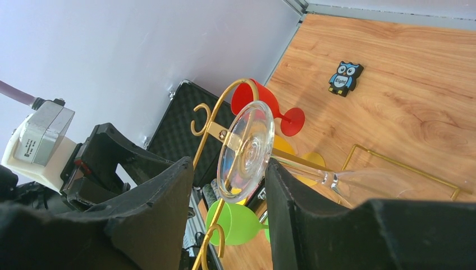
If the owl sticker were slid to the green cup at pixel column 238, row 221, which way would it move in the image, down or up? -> down
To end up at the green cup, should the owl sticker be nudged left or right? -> left
